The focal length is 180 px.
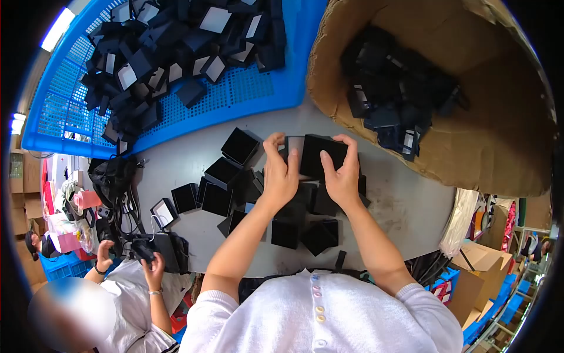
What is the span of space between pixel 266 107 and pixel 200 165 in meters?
0.291

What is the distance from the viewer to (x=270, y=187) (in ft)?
1.031

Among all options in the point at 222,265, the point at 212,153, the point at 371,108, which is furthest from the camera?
the point at 212,153

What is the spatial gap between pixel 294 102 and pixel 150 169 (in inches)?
23.23

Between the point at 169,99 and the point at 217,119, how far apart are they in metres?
0.258

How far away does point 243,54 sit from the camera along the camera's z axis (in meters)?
0.510

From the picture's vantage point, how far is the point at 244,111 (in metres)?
0.553

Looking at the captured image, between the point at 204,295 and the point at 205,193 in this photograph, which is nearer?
the point at 204,295

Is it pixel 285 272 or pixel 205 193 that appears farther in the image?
pixel 285 272

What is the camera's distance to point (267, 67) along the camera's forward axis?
505 millimetres

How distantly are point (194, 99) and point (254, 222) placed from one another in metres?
0.478

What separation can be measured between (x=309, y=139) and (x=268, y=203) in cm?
13.8

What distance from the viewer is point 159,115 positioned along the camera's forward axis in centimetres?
52.3

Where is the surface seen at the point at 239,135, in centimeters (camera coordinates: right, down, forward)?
(-14.9, -13.5, 52.2)

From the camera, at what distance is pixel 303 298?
240 millimetres

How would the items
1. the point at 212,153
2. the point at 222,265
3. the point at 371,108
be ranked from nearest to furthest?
the point at 222,265, the point at 371,108, the point at 212,153

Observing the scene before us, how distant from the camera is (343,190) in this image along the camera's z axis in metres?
0.310

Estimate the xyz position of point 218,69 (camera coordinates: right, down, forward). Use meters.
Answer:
(-0.250, -0.389, 0.523)

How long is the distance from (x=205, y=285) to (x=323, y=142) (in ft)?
1.191

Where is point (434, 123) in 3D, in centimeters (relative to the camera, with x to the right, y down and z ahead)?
(65.6, -25.5, 60.4)

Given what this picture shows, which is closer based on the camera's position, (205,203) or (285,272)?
(205,203)

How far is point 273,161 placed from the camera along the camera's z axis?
1.018 feet

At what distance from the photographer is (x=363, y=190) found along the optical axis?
1.862 feet
